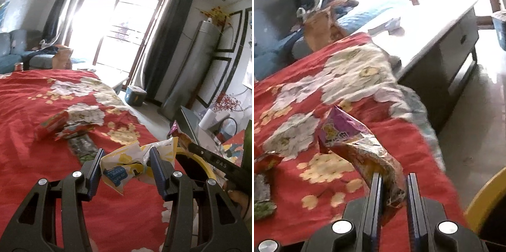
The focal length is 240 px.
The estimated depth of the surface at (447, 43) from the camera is 1005 mm.
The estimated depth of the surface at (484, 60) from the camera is 1450 mm.
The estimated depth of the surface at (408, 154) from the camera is 236 mm.
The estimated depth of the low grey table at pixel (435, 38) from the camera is 911 mm.
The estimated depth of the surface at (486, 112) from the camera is 1082 mm.
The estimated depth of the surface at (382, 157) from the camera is 128 mm.
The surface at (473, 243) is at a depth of 66 mm.
